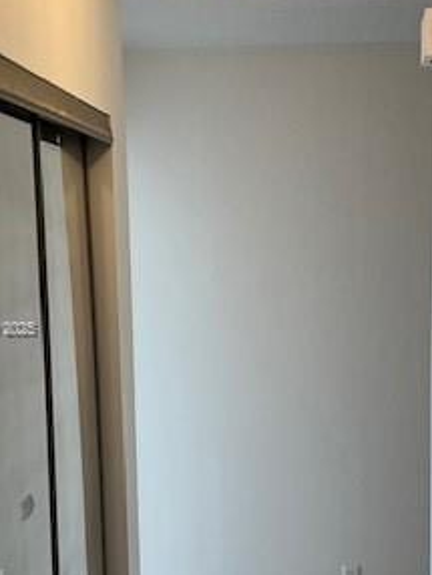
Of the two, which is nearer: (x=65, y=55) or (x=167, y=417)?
(x=65, y=55)

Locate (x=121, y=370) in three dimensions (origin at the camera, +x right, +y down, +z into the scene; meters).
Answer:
(-0.27, 0.24, 2.81)

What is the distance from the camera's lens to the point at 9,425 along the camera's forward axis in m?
2.00

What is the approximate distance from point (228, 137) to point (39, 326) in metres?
1.85

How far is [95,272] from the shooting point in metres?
2.77

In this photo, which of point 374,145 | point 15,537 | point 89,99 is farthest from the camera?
point 374,145

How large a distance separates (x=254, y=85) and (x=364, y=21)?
61 cm

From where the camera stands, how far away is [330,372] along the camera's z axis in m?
3.90

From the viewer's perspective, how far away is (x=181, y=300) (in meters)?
3.95

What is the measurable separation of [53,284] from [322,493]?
1.96 m

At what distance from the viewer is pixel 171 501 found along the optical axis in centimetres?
401

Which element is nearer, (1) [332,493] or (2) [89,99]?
(2) [89,99]

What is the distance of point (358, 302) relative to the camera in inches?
152

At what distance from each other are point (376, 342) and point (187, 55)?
4.46ft

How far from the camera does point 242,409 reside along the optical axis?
13.0 feet

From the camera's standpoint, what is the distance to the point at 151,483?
4.02 metres

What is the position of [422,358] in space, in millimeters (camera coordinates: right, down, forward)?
(830, 286, 3851)

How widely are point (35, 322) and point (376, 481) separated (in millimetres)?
2132

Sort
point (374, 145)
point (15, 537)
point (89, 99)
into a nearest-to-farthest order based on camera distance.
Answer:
point (15, 537) < point (89, 99) < point (374, 145)

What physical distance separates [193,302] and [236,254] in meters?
0.26

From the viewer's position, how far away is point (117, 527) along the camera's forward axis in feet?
9.21

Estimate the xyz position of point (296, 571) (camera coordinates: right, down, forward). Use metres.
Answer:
(0.33, 1.18, 3.99)
